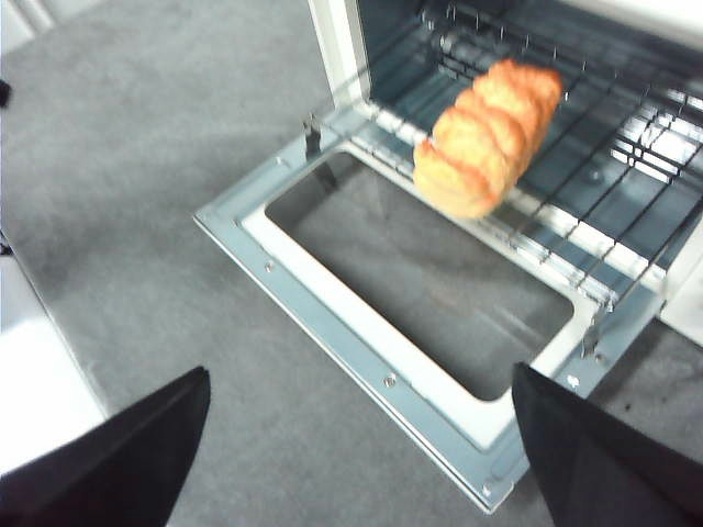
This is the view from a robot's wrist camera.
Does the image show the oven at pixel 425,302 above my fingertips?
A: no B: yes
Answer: B
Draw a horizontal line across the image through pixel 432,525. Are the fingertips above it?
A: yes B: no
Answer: A
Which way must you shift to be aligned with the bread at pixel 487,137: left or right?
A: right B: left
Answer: A
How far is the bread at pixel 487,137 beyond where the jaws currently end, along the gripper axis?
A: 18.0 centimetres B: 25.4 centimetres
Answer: A
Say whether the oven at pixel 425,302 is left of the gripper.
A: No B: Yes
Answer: A
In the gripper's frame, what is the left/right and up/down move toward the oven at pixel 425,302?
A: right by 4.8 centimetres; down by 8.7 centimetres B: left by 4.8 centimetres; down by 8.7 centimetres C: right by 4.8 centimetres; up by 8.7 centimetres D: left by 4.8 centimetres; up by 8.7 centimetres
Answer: A
